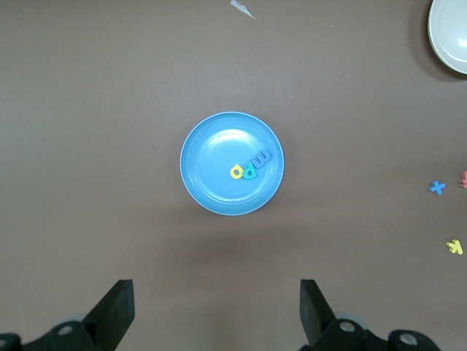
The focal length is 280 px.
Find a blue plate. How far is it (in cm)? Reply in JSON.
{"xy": [232, 155], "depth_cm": 55.5}
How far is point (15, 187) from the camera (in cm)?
56.5
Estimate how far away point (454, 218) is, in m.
0.586
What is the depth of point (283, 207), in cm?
57.7
